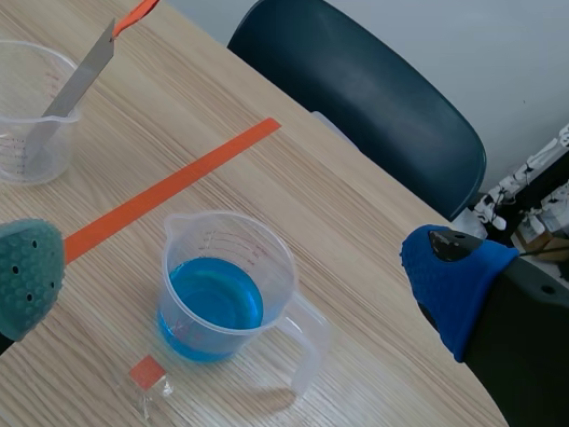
What's the camera's distance to pixel (300,221) (centimeters)? Tell me briefly.
Answer:
The depth of pixel (300,221) is 44.7 cm.
What's farther from the viewpoint: pixel (216,143) or pixel (103,51)? Tell me briefly.
Answer:
Seen from the camera, of pixel (216,143) and pixel (103,51) the further one is pixel (216,143).
How far back from the lens is the blue cup at (225,289) (centimeters)? Tell me briefly.
Answer:
The range from the camera to the blue cup at (225,289) is 33.8 cm.
